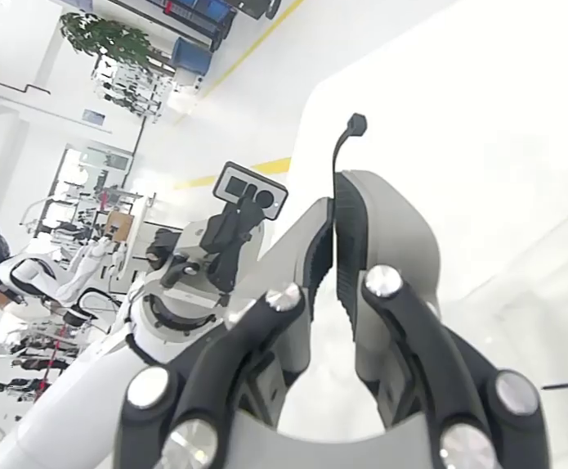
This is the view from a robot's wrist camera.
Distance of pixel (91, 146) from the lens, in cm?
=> 571.1
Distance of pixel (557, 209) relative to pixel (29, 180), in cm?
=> 635.0
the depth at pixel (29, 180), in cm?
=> 541.1
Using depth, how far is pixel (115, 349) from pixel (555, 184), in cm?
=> 38.7
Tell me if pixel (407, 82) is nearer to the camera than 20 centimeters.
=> No.
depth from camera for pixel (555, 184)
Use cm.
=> 22.3
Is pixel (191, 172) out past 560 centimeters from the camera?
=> No.
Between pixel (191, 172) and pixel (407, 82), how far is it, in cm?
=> 417.1
